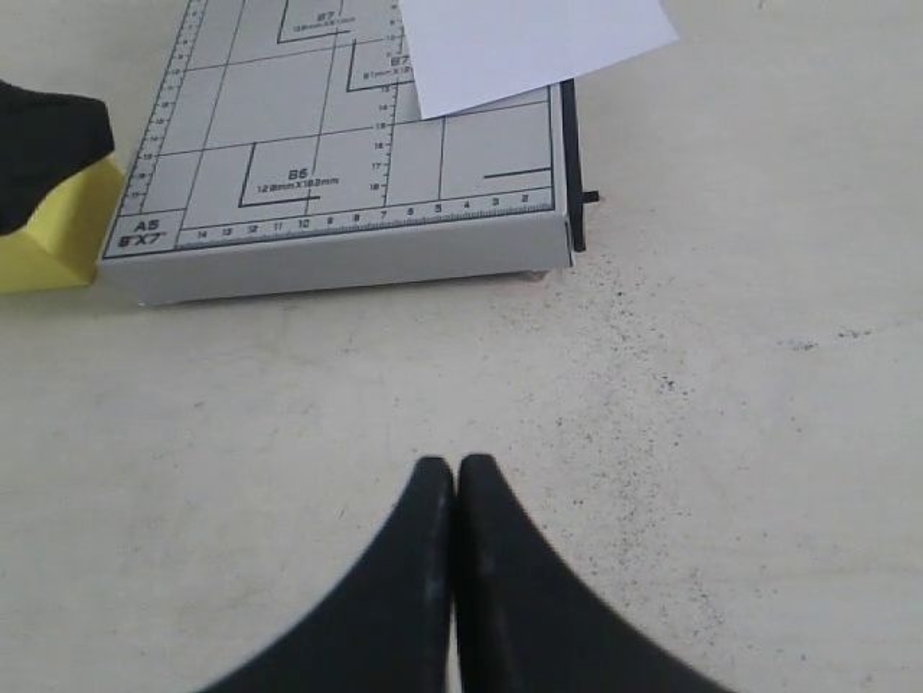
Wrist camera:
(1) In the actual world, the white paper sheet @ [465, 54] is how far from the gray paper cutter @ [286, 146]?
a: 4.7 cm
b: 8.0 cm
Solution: b
